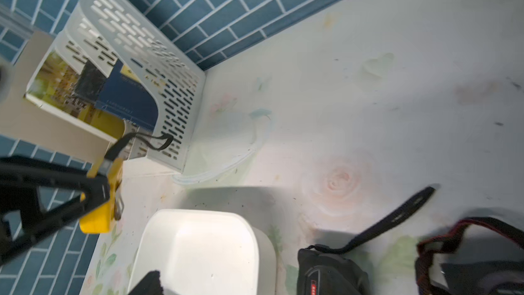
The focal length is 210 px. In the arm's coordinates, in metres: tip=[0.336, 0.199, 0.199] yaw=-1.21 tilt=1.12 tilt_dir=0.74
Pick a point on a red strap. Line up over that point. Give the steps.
Red strap: pixel (425, 272)
Spot straight below the gripper: (346, 286)
Error right in the picture ~ 0.070 m
Error up in the picture ~ 0.009 m
Picture right, in the arm's axes = (cos(yaw), sin(yaw)) = (cos(-1.21), sin(-1.21)) = (0.353, -0.936)
Picture up, in the arm's axes = (-sin(yaw), cos(yaw)) = (0.936, 0.353)
Move = error right * picture right + error up * picture up = 0.070 * (0.353, -0.936) + 0.009 * (0.936, 0.353) = (0.033, -0.062) m
New position = tip + move = (0.336, 0.199) + (0.033, -0.062) = (0.369, 0.137) m
Length of the move = sqrt(0.033**2 + (-0.062)**2) = 0.070 m
Lined up before the move (within 0.02 m)? 0.070 >= 0.02, so no
